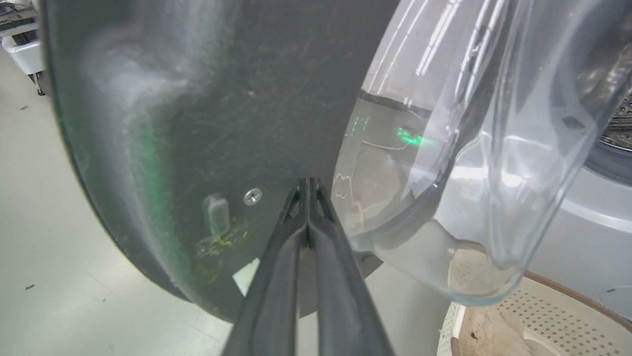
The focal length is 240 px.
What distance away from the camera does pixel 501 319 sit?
41.0cm

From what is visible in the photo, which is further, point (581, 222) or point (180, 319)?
point (180, 319)

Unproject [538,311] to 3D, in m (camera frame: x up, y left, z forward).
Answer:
(-0.262, -0.428, 0.433)

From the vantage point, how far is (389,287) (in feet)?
1.863

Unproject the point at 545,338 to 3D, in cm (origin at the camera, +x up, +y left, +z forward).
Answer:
(-32.8, -46.0, 44.5)

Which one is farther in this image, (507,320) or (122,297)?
(122,297)

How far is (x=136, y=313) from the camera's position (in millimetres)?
567

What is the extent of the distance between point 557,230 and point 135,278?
0.975 m

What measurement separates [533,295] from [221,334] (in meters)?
0.632

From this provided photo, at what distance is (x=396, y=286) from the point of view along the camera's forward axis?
1.866ft

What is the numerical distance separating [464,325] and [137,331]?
0.688 m

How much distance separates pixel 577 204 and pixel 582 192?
0.025 m

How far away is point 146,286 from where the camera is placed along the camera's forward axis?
61.3cm

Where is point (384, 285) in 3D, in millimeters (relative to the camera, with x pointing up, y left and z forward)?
(-268, -170, 574)

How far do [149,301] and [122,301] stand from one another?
7.3cm

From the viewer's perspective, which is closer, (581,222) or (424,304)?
(581,222)

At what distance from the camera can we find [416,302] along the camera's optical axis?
0.541m

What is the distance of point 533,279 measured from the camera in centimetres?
40.8

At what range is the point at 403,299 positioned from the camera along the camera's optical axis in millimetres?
547

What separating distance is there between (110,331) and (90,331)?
0.178 feet

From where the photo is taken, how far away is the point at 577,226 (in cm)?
41.5
